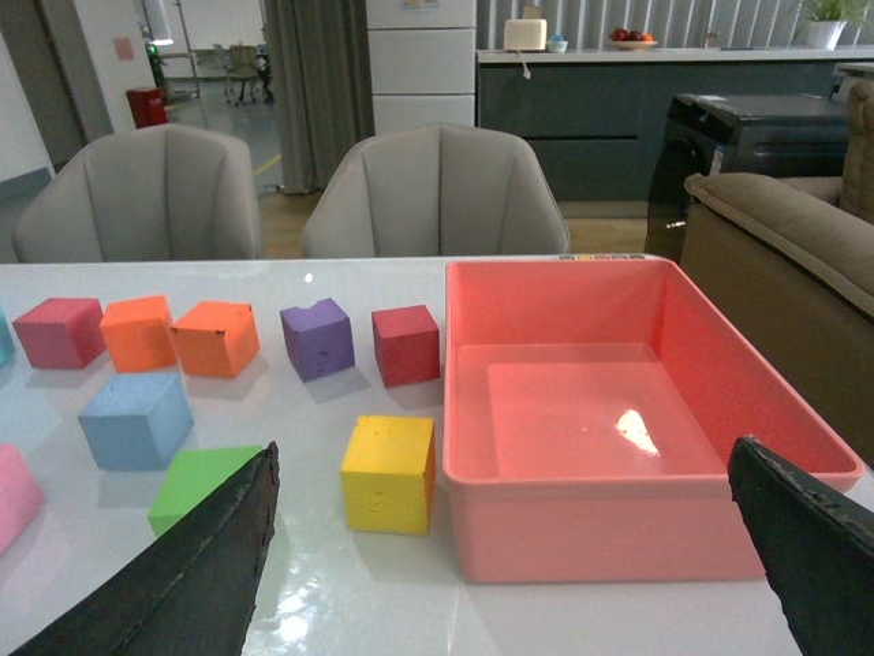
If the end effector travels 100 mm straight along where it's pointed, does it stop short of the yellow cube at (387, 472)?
yes

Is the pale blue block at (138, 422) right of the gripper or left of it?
left

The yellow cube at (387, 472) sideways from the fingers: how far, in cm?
left by 4.4 cm

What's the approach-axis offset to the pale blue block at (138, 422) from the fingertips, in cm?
26.9 cm

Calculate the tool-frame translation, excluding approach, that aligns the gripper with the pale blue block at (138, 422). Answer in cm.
left by 25.3 cm and down by 21.4 cm

